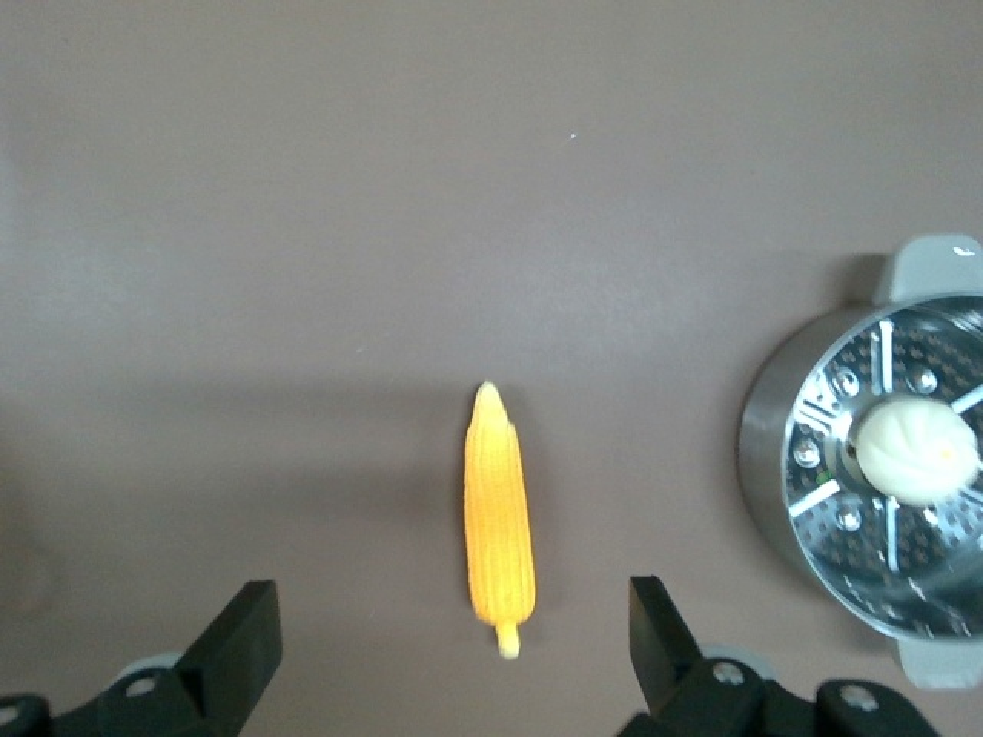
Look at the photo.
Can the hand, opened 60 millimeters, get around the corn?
Yes

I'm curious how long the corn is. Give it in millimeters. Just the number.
213

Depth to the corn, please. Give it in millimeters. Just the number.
434

